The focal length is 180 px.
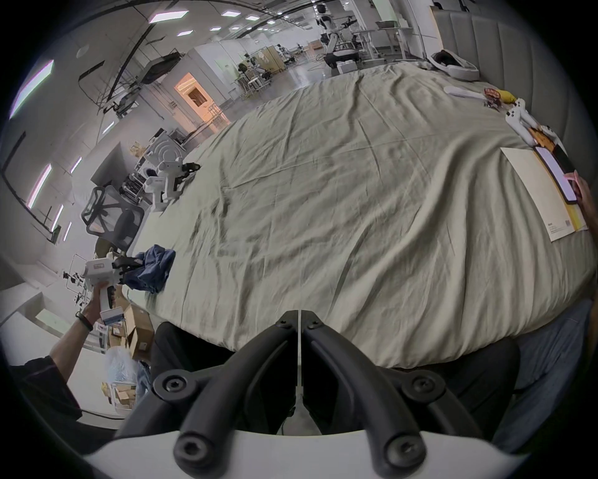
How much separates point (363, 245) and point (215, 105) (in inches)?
314.88

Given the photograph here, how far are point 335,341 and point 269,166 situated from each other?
1.389ft

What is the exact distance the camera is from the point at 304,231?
0.280 metres

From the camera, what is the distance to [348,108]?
41.1cm

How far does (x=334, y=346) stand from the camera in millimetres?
69

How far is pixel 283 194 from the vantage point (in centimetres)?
34.2

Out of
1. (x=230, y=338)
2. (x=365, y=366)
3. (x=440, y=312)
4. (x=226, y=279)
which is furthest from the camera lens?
(x=226, y=279)

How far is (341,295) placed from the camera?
0.686 feet

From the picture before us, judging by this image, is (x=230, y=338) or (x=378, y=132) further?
(x=378, y=132)

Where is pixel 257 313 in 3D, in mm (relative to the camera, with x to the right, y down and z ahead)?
(-62, 108, 244)

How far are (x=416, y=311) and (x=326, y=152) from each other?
1.102 feet

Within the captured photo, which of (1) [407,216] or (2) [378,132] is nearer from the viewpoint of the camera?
(1) [407,216]

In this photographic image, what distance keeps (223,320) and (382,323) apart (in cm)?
24.2

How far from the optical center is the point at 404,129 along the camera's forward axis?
0.288 m

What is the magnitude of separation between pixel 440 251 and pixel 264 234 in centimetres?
27.6

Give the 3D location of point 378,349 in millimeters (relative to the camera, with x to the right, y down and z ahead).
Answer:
(89, 122, 160)

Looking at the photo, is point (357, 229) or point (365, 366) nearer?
point (365, 366)

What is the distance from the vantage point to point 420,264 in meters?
0.182

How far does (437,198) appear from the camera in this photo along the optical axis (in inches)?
7.93

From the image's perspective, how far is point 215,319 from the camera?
270 millimetres

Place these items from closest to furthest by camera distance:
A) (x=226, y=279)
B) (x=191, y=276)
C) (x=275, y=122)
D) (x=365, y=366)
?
1. (x=365, y=366)
2. (x=226, y=279)
3. (x=191, y=276)
4. (x=275, y=122)

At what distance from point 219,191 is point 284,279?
370 millimetres

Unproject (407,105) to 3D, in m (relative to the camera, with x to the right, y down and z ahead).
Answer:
(0.287, -0.357, 0.321)
